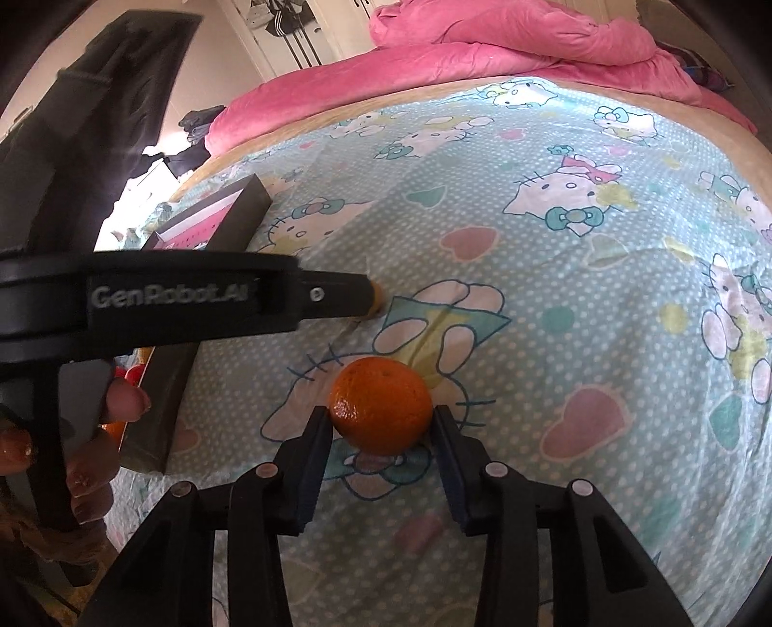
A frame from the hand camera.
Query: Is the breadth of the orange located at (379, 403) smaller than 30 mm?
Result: No
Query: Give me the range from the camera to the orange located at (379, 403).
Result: 10.5 cm
